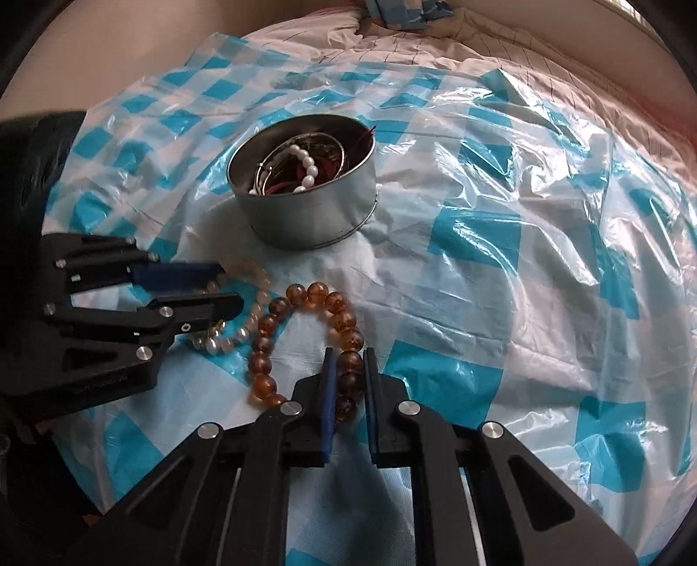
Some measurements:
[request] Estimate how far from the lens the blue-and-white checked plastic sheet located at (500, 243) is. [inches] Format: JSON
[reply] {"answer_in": 5.5}
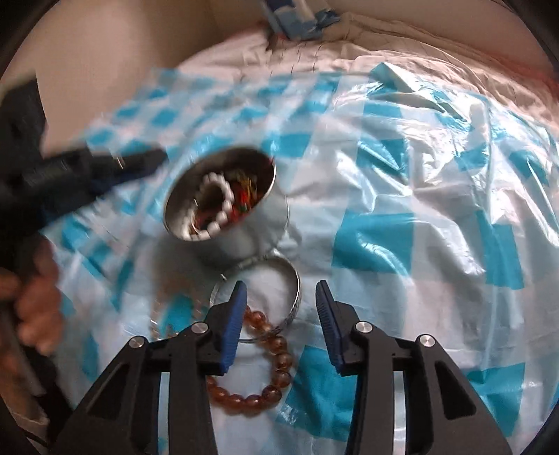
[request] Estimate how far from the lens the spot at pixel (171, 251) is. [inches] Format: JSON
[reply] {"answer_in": 7.4}
